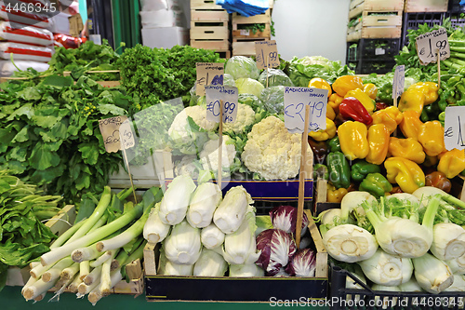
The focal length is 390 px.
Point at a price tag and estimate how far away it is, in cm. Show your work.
Location: (298, 108)
Opposite edges: (300, 132), (309, 87)
Apparent span = √((309 − 300)² + (132 − 87)²) = 46 px
True span ≈ 12.2 cm
Depth = focal length × true span ÷ apparent span = 390 × 12.2 ÷ 46 = 103.4 cm
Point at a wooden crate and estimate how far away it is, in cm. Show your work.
Location: (235, 283)
Opposite edges: (146, 287), (326, 277)
Apparent span = √((326 − 146)² + (287 − 277)²) = 180 px
True span ≈ 47.2 cm
Depth = focal length × true span ÷ apparent span = 390 × 47.2 ÷ 180 = 102.3 cm
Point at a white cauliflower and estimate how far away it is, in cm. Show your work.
Location: (272, 150)
Opposite edges: (259, 123), (286, 179)
Apparent span = √((286 − 259)² + (179 − 123)²) = 62 px
True span ≈ 19.2 cm
Depth = focal length × true span ÷ apparent span = 390 × 19.2 ÷ 62 = 120.8 cm
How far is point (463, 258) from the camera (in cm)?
97.2
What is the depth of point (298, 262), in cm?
103.7
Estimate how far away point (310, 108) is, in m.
1.058
